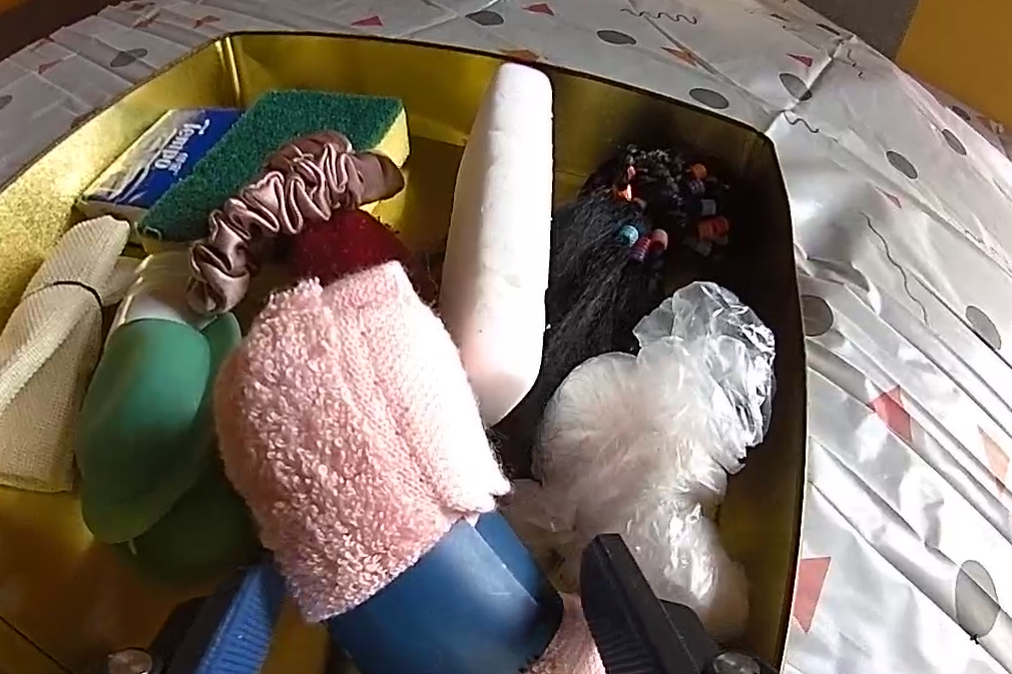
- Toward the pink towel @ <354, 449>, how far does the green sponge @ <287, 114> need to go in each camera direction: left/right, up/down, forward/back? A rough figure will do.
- right by 5 cm, down by 12 cm, back by 14 cm
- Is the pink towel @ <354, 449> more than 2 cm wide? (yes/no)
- yes
